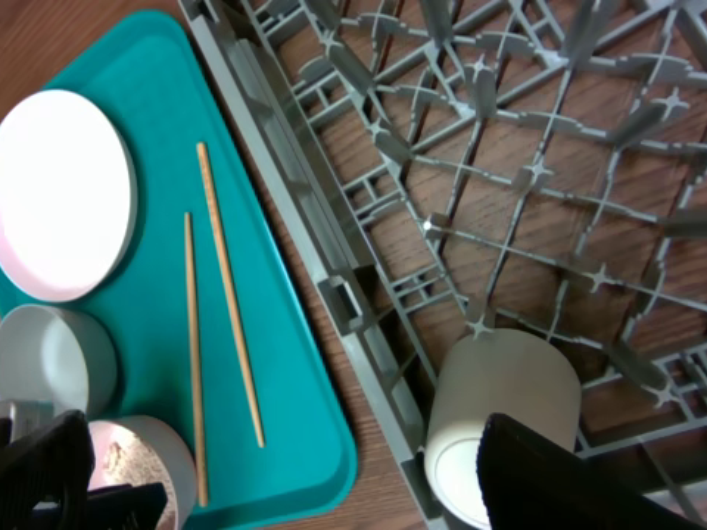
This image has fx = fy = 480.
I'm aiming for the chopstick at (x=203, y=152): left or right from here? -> Left.
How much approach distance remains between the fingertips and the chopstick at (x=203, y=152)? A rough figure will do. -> 303 mm.
